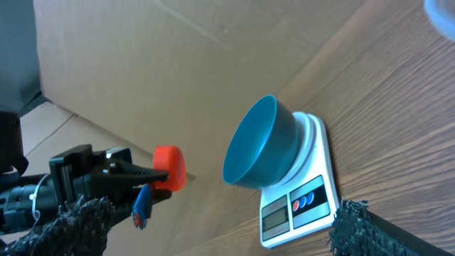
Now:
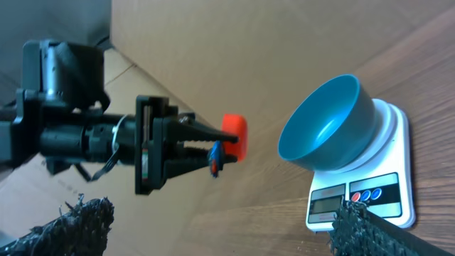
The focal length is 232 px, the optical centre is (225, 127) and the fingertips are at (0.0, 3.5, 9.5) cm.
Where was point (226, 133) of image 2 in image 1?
[156, 171]
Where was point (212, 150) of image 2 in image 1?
[138, 196]
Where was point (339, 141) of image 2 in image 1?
[269, 156]
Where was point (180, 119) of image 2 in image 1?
[105, 169]
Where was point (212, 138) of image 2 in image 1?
[142, 181]
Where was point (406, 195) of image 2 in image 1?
[331, 193]
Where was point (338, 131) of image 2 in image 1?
[265, 148]
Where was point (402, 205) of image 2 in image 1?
[329, 203]
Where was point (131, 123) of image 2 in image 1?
[52, 182]
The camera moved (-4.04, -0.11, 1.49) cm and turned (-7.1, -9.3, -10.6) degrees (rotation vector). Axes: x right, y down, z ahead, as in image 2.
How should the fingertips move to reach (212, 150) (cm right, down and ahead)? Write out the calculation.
Match in image 1: (138, 196)
Lens distortion: small
With the camera's turn undone = (138, 196) rotated by (7.1, 9.3, 10.6) degrees = (173, 151)
Disparity in x = 173 - 212 = -39 px
Pixels from centre = 173 - 225 = -52 px
Depth = (focal length * move right - pixels from centre * move ahead) / disparity = (232 * (-4.04) - (-52) * 1.49) / (-39) = (-937.28 - (-77.48)) / (-39) = -859.8 / (-39) = 22.0 cm
Right of the camera = (x - centre x) * depth / focal length = (212 - 225) * 22.0 / 232 = -1.2 cm
Down from the camera = (y - centre y) * depth / focal length = (150 - 127) * 22.0 / 232 = 2.2 cm
Offset = (right, down, depth) - fingertips = (-1.2, 2.2, 22.0) - (0.0, 3.5, 9.5) = (-1.2, -1.3, 12.5) cm
Would the fingertips close on that exact spot? no
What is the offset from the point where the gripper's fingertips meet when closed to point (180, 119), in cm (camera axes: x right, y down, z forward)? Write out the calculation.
Match in image 1: (105, 169)
Lens distortion: small
With the camera's turn undone = (105, 169) rotated by (7.1, 9.3, 10.6) degrees = (147, 120)
Disparity in x = 147 - 180 = -33 px
Pixels from centre = 147 - 225 = -78 px
Depth = (focal length * move right - pixels from centre * move ahead) / disparity = (232 * (-4.04) - (-78) * 1.49) / (-33) = (-937.28 - (-116.22)) / (-33) = -821.06 / (-33) = 24.9 cm
Right of the camera = (x - centre x) * depth / focal length = (180 - 225) * 24.9 / 232 = -4.8 cm
Down from the camera = (y - centre y) * depth / focal length = (119 - 127) * 24.9 / 232 = -0.9 cm
Offset = (right, down, depth) - fingertips = (-4.8, -0.9, 24.9) - (0.0, 3.5, 9.5) = (-4.8, -4.4, 15.4) cm
Would the fingertips close on that exact spot? no
